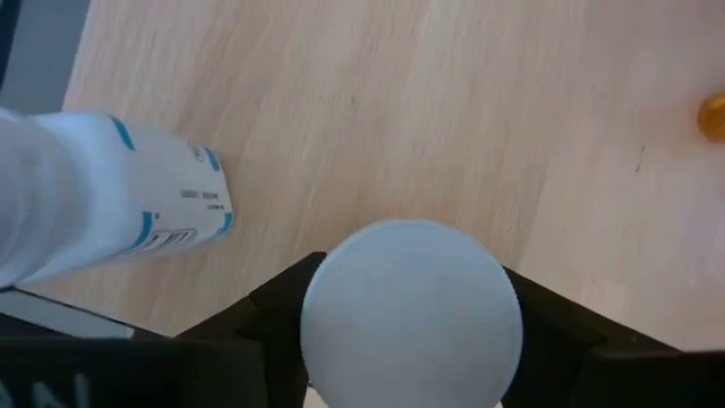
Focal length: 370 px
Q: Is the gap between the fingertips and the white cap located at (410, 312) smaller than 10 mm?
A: no
